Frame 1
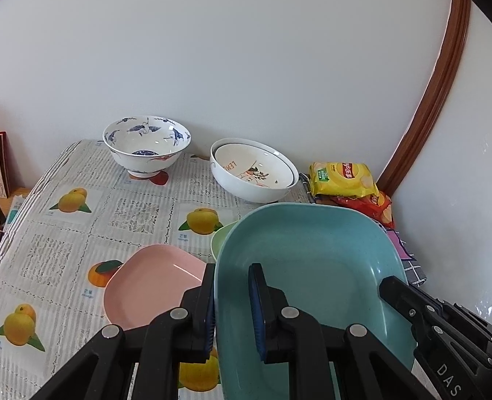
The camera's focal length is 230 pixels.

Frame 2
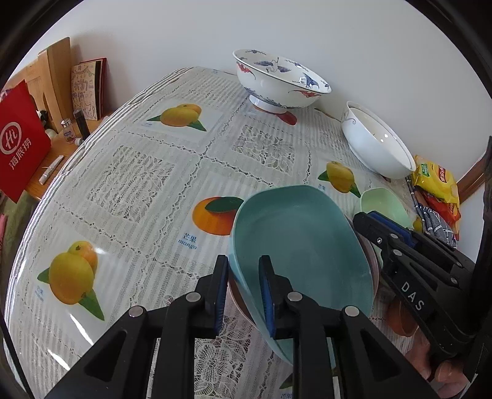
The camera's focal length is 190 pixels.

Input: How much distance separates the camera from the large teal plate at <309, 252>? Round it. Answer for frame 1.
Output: Around 0.15 m
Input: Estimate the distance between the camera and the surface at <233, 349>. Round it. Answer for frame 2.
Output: Around 0.12 m
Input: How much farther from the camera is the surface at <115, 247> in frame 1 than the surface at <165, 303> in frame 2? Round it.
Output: 0.16 m
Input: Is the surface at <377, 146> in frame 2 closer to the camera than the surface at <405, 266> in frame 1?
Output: Yes
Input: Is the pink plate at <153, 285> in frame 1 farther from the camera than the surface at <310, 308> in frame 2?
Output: Yes
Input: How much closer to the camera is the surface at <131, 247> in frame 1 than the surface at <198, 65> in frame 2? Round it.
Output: 0.05 m
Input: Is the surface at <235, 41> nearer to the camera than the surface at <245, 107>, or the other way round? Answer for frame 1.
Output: The surface at <235, 41>
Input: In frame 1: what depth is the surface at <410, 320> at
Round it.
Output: Around 0.10 m
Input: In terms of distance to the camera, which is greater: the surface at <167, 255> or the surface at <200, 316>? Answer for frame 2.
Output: The surface at <167, 255>
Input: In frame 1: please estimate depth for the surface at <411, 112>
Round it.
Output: Around 0.56 m
